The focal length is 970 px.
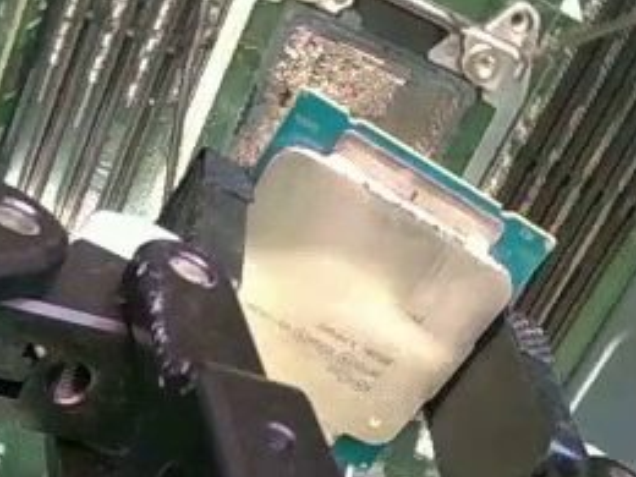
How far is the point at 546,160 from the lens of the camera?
0.843 ft

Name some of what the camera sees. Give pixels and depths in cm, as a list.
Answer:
- cpu (370, 304): 15.2 cm

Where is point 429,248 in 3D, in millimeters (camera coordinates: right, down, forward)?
(17, 2, 149)

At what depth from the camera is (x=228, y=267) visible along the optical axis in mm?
124

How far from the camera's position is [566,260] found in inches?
10.51

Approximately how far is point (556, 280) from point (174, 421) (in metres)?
0.20

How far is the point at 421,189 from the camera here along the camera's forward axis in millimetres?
147

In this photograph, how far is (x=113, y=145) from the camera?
9.83 inches

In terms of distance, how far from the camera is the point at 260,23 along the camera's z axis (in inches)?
9.55

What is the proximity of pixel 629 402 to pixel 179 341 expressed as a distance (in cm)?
18.7

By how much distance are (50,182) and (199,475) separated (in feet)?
0.60

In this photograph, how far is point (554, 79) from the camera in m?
0.25

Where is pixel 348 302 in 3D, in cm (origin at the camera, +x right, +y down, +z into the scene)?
(0.5, 1.0, 15.1)

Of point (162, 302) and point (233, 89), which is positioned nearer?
point (162, 302)

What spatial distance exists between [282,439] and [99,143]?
0.573 feet

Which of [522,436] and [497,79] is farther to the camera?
[497,79]

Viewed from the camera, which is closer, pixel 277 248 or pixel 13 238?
pixel 13 238

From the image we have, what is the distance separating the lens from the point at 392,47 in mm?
245
